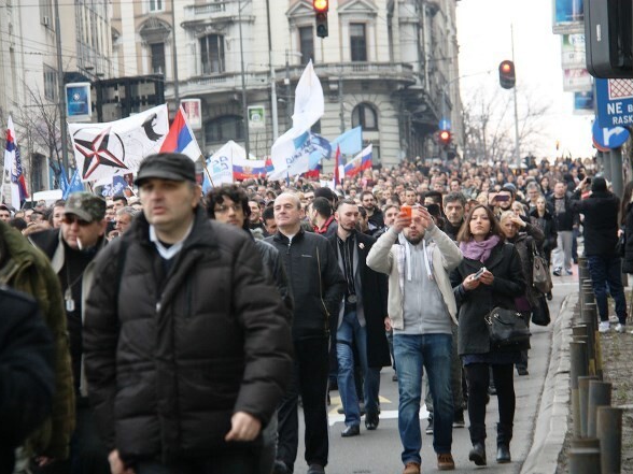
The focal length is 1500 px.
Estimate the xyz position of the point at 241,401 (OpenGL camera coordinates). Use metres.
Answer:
(-0.26, -0.58, -5.30)

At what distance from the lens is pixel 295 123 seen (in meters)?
31.4

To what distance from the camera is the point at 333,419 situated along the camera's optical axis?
42.2 feet

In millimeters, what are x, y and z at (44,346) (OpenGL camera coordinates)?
(-724, -293, -3996)

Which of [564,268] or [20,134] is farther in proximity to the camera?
[20,134]

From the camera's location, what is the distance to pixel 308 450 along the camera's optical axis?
31.8ft

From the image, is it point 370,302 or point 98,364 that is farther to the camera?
point 370,302

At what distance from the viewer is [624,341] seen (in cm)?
1667

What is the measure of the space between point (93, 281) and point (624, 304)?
13085 mm

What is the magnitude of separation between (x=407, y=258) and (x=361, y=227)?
17.9 ft

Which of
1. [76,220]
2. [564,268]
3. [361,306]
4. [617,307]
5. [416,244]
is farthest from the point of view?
[564,268]

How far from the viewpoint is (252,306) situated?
17.9 feet

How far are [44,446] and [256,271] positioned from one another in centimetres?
102

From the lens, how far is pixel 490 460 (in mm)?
10384

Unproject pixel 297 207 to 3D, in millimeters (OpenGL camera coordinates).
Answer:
(-130, 200, -10312)

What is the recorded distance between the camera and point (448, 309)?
9.88 meters

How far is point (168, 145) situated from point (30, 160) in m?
21.3

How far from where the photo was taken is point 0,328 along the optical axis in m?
3.85

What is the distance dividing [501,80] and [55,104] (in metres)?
17.0

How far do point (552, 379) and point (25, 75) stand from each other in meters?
44.8

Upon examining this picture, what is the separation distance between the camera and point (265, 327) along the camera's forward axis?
5426mm

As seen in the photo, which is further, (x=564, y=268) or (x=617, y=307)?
(x=564, y=268)

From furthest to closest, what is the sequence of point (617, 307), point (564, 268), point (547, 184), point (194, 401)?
point (547, 184)
point (564, 268)
point (617, 307)
point (194, 401)
